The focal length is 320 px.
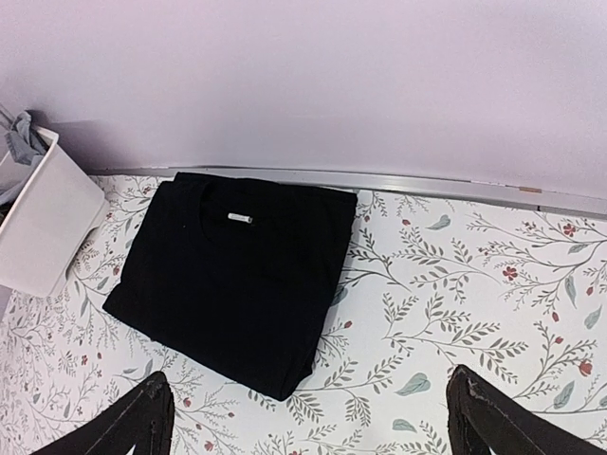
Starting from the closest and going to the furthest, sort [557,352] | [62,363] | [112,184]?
[557,352] < [62,363] < [112,184]

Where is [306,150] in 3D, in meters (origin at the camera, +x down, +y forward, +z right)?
(-0.091, 0.384, 0.002)

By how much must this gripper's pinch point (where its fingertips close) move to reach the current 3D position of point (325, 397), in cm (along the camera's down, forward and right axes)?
(10.9, 18.1, 1.8)

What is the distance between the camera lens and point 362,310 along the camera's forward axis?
0.306 meters

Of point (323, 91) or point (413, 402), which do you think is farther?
point (323, 91)

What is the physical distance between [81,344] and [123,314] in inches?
4.89

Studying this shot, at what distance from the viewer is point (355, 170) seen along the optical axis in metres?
0.390

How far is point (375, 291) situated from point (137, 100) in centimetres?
38.2

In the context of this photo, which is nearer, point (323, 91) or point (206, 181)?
point (323, 91)

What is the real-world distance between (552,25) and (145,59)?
1.281 feet

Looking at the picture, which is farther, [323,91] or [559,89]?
[323,91]

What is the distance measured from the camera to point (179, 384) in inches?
12.64

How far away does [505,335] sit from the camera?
249mm

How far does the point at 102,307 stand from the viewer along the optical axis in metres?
0.380

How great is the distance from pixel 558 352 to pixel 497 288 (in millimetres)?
91

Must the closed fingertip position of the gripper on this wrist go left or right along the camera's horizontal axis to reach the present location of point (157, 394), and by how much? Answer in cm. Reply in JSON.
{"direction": "left", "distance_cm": 4.7}

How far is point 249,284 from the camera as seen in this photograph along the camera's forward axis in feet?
1.105

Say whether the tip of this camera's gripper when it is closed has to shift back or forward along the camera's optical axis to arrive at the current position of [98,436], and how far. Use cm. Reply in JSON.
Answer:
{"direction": "back", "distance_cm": 3.9}

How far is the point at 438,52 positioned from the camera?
0.711ft

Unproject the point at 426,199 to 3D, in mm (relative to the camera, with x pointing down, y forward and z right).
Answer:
(-29, 341, 134)

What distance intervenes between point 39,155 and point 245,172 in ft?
1.387

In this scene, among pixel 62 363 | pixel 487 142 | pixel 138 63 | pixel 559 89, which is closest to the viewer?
pixel 559 89

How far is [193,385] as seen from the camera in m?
0.316

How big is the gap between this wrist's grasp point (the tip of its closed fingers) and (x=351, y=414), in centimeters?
20.9

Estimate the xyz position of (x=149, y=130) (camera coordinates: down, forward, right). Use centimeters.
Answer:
(-14.3, 43.3, -23.3)

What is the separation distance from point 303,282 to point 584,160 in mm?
325

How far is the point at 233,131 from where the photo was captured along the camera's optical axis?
388 mm
